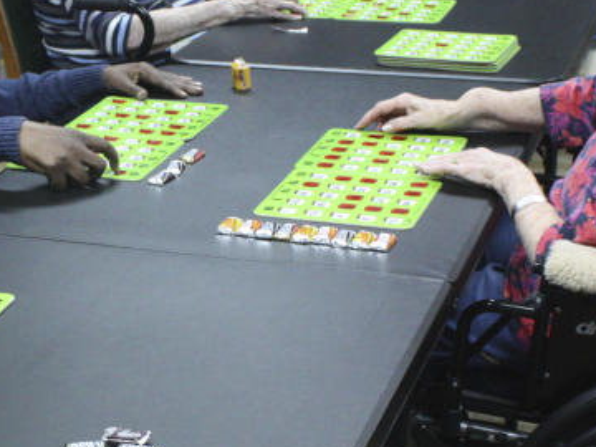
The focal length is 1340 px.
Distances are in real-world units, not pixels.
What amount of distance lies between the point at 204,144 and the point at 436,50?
695mm

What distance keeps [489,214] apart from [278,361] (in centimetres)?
62

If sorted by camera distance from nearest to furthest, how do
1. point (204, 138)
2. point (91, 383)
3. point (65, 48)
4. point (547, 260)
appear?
point (91, 383), point (547, 260), point (204, 138), point (65, 48)

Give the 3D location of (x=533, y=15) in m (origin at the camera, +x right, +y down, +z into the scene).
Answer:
(0.56, -0.49, 3.28)

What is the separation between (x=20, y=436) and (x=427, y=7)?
82.2 inches

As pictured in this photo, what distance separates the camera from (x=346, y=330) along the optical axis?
1.80 m

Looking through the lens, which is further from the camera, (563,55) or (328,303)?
(563,55)

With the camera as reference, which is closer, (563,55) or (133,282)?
(133,282)

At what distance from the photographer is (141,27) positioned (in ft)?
10.3

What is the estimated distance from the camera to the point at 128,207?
2.22 m

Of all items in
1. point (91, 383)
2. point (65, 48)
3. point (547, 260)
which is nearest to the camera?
point (91, 383)

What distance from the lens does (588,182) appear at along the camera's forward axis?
2.12 meters

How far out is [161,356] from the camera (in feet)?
5.66

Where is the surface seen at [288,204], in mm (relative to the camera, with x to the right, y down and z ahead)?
(-16, -31, 2200)

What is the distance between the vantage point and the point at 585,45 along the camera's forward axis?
10.1 feet

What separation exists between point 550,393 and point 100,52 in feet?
5.19

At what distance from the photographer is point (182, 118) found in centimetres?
263

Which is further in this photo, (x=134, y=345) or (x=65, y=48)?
(x=65, y=48)

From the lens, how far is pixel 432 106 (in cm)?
254

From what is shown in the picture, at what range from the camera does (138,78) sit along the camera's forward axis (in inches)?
110

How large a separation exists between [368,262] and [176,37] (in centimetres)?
142

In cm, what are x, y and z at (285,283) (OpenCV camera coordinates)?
(-2, 9, 193)

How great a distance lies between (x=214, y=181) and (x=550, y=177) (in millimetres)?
1276
